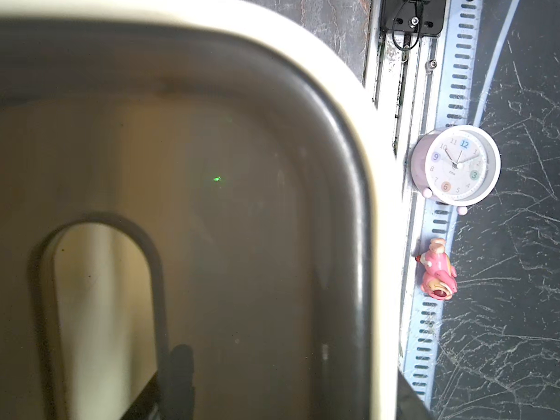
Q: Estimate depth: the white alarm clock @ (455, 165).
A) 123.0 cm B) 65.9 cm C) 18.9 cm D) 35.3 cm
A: D)
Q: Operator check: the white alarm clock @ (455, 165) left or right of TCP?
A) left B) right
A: B)
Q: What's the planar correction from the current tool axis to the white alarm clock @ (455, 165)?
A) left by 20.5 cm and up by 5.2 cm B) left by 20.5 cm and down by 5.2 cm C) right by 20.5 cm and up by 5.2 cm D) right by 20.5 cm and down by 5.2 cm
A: D)
